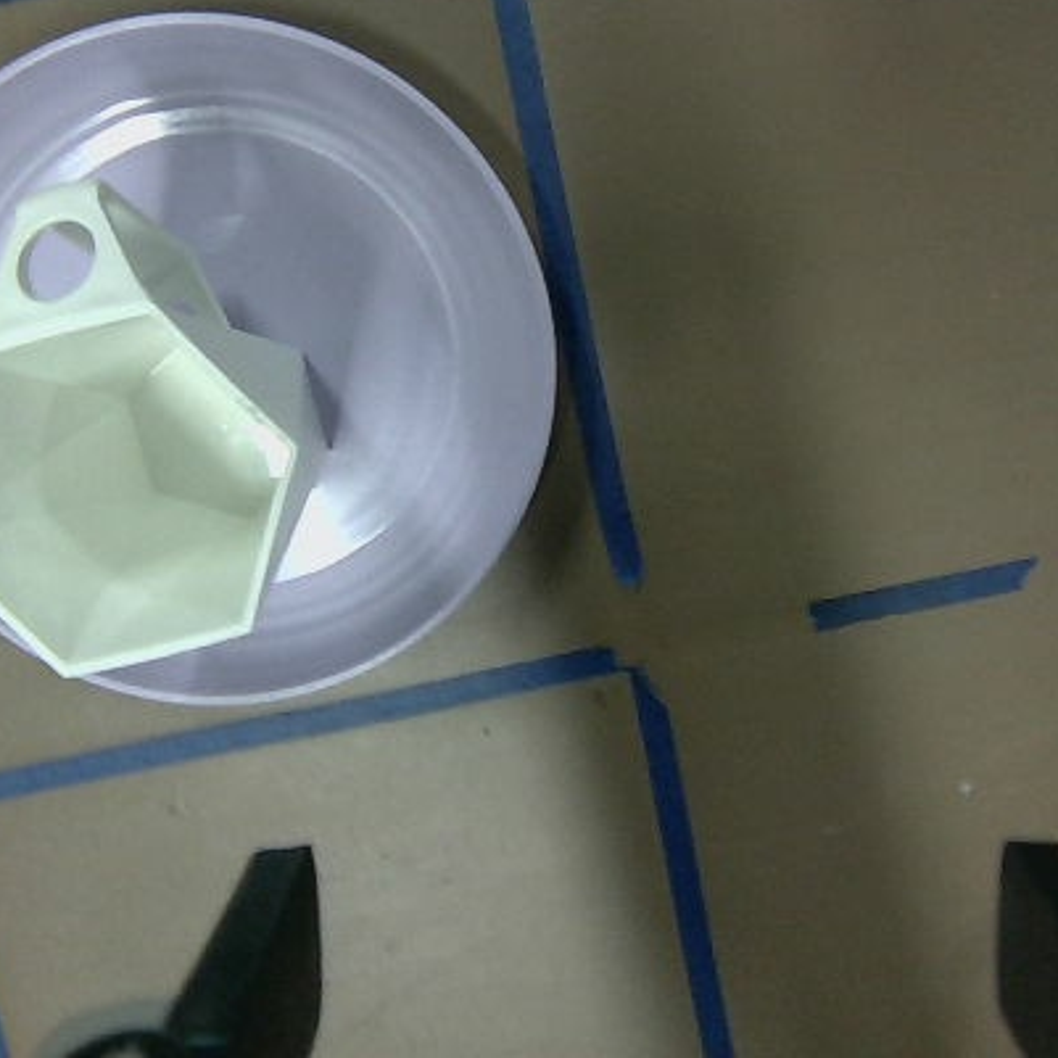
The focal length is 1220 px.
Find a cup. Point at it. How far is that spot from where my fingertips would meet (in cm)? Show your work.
Where the fingertips would meet: pixel (666, 867), depth ≈ 16.0 cm
Cup: pixel (120, 468), depth ≈ 36.4 cm
Ahead = object depth - fingertip depth = 36.4 - 16.0 = 20.4 cm
Right of the fingertips ≈ -14.8 cm
Down from the fingertips ≈ -4.5 cm
Straight-line distance = √(ahead² + right² + down²) = √(20.4² + (-14.8)² + (-4.5)²) = 25.6 cm
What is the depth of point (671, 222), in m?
0.37
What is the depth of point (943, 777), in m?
0.41
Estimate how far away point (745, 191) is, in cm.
37.3
